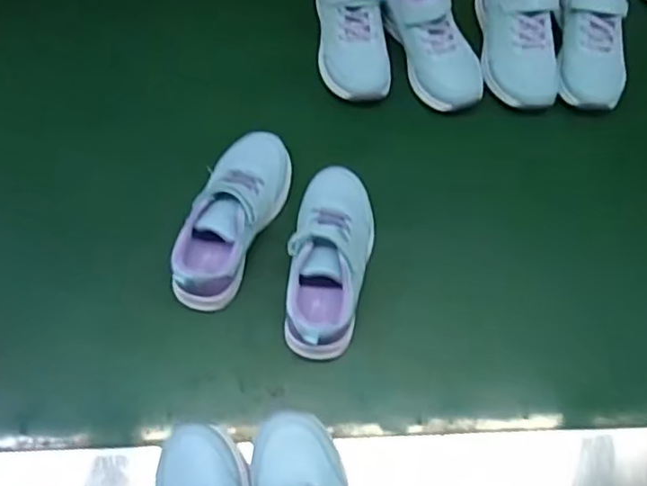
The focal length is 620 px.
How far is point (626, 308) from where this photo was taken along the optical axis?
74.7 centimetres

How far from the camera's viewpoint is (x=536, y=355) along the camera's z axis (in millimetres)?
800

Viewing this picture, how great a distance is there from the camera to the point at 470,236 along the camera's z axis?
0.84 m

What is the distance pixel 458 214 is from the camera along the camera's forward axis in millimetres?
845

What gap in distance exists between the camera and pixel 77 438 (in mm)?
617

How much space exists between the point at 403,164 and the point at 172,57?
33.2 centimetres

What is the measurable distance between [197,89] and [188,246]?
0.886 ft

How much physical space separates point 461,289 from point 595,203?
0.657 feet

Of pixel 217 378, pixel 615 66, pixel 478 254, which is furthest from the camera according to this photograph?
pixel 478 254

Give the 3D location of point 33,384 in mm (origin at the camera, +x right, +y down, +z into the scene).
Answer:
(-300, 147, 642)

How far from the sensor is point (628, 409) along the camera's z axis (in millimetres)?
731

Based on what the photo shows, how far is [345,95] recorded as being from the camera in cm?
74.4

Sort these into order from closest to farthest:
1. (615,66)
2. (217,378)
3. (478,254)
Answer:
(217,378)
(615,66)
(478,254)

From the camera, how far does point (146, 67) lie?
31.28 inches

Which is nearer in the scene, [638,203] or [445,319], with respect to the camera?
[638,203]

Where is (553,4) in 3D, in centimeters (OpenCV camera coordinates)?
(27.2, -28.2, 74.4)

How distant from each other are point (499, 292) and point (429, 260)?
10.2cm

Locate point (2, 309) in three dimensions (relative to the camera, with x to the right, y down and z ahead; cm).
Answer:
(-34.6, 7.1, 67.1)

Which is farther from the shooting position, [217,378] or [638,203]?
[638,203]

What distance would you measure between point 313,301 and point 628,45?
0.52m

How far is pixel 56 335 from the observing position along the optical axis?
66.2 cm

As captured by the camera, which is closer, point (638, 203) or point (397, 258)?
point (638, 203)

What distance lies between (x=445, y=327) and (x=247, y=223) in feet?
1.17
